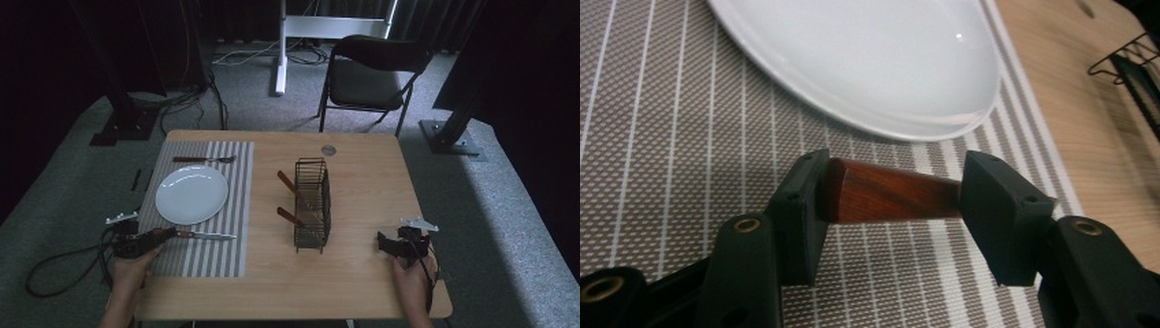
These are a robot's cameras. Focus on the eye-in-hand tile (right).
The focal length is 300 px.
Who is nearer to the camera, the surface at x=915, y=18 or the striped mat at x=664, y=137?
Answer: The striped mat at x=664, y=137 is nearer the lens.
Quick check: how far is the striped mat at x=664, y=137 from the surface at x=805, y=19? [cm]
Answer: Best guess: 10.1 centimetres.
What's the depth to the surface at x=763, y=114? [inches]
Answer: Looks like 5.3 inches.
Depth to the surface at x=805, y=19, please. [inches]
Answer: Around 6.7 inches.
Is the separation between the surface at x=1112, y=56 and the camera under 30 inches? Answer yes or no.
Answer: Yes.
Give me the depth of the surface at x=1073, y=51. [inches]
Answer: Estimated at 14.0 inches.
